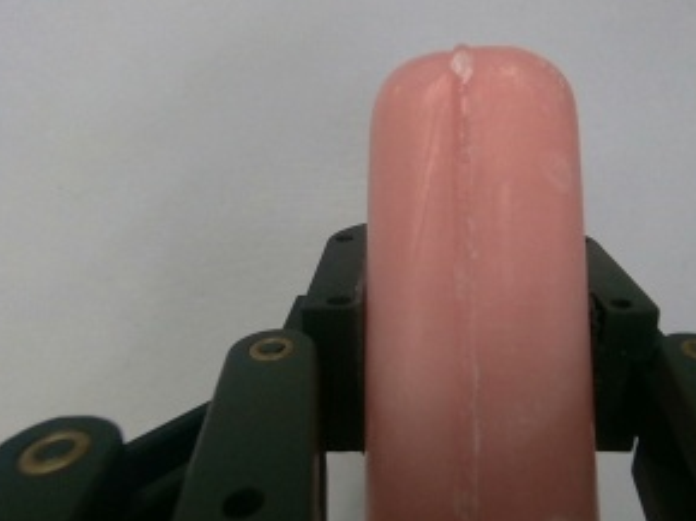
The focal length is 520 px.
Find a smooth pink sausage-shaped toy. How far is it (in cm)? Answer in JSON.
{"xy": [478, 442], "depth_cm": 7.1}
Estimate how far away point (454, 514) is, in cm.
7.0
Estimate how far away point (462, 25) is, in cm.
18.1
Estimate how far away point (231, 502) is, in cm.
5.2
